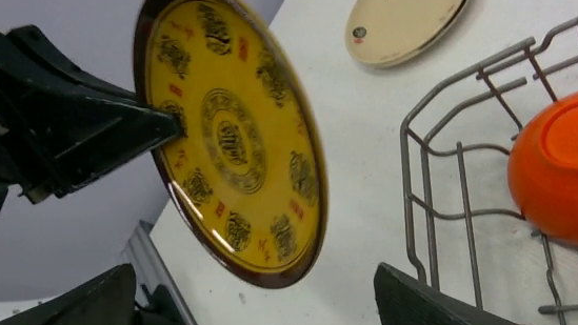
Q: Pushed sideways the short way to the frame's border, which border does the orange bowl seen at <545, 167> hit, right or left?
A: right
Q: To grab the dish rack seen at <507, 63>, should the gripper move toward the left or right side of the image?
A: right
